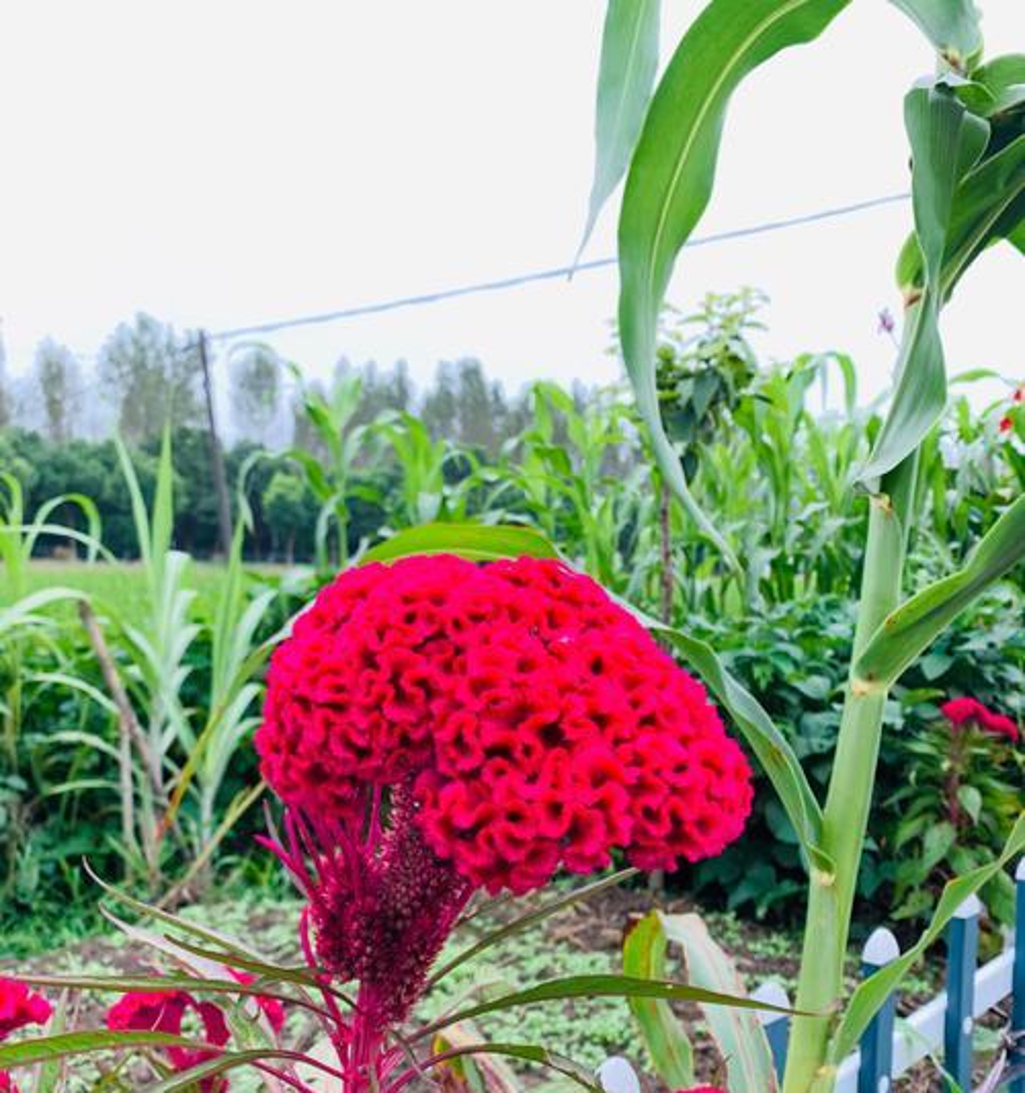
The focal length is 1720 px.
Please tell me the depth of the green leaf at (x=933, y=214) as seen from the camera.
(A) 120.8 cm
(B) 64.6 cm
(A)
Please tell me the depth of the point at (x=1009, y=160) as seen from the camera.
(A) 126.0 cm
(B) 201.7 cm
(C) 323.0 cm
(A)
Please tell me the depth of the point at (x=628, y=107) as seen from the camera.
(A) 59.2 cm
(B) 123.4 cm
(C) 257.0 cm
(B)
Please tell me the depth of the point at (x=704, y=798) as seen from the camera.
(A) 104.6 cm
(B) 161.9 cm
(A)
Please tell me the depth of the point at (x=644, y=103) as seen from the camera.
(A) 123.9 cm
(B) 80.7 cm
(A)
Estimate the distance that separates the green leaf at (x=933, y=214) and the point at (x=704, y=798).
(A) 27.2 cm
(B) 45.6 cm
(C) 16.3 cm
(B)
